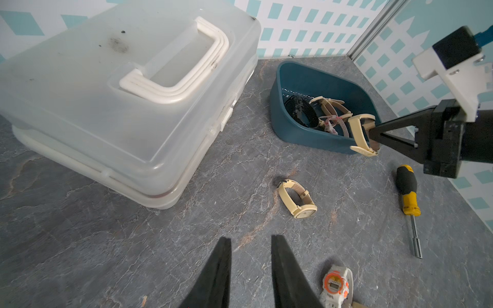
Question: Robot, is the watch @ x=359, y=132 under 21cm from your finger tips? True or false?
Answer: False.

